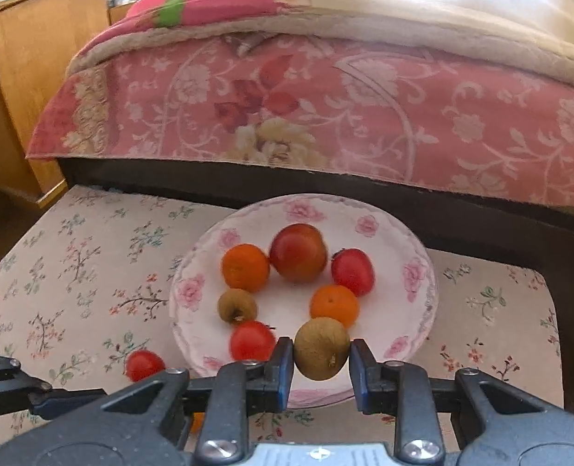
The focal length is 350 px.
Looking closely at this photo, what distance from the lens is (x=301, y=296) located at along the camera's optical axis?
24.8 centimetres

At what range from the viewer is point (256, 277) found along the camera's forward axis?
240mm

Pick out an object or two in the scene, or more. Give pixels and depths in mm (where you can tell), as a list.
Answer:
- red apple (299,252): 240 mm
- brown kiwi-like fruit (321,348): 130 mm
- pink floral blanket (363,98): 244 mm
- brown longan (236,305): 222 mm
- white floral plate (414,241): 238 mm
- wooden cabinet (38,56)

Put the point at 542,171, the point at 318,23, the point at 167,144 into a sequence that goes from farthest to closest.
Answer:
the point at 167,144, the point at 318,23, the point at 542,171

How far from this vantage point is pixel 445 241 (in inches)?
10.56

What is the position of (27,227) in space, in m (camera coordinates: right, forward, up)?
(-0.792, 0.835, 0.039)

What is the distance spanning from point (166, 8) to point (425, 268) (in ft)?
1.073

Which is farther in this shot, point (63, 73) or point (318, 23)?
point (63, 73)

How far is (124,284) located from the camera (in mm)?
289

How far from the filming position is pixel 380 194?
0.891ft

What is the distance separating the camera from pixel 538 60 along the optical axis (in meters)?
0.174

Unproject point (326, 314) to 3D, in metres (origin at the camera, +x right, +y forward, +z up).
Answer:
(0.025, 0.212, -0.051)

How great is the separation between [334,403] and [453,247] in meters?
0.177

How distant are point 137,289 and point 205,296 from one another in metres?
0.079

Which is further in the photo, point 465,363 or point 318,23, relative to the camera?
point 318,23

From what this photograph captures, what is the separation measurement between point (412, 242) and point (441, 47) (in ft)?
0.486

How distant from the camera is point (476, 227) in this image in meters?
0.250

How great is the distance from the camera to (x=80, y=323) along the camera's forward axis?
10.15 inches
